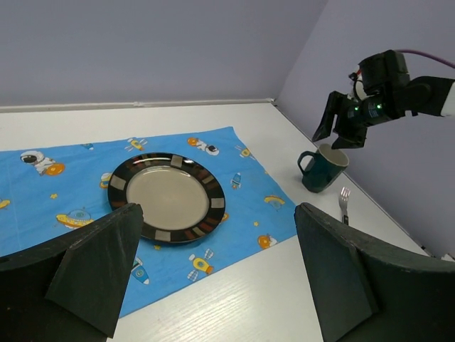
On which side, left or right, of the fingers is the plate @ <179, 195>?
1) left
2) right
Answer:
1)
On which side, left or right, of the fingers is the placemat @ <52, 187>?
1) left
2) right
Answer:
1)
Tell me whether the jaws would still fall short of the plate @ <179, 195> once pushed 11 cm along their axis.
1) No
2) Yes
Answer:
2)
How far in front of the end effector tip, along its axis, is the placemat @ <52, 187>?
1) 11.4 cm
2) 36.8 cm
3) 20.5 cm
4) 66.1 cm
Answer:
3)
